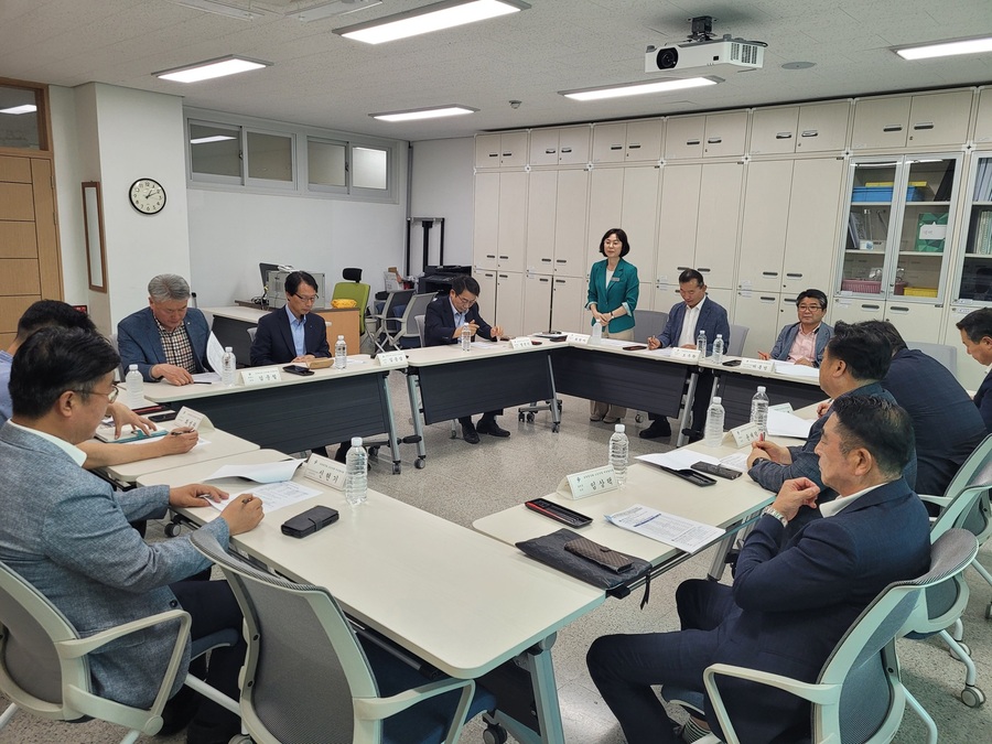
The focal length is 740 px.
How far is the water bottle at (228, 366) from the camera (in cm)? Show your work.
Edges: (228, 346), (228, 385)
Real span ≈ 21.1 cm
Apparent span = 385 − 346 = 39 px
Distance = focal length × real span ÷ apparent span = 740 × 21.1 ÷ 39 = 400.4 cm
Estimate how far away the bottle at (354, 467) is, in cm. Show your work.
Edges: (357, 437), (355, 505)
Real span ≈ 19.9 cm
Apparent span = √((357 − 355)² + (505 − 437)²) = 68 px
Distance = focal length × real span ÷ apparent span = 740 × 19.9 ÷ 68 = 216.6 cm
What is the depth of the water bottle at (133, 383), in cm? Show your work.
Edges: (132, 364), (136, 406)
Real span ≈ 18.9 cm
Apparent span = √((136 − 132)² + (406 − 364)²) = 42 px
Distance = focal length × real span ÷ apparent span = 740 × 18.9 ÷ 42 = 333.0 cm
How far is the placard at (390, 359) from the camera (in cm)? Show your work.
Edges: (375, 358), (406, 356)
Real span ≈ 20.2 cm
Apparent span = √((406 − 375)² + (358 − 356)²) = 31 px
Distance = focal length × real span ÷ apparent span = 740 × 20.2 ÷ 31 = 482.2 cm
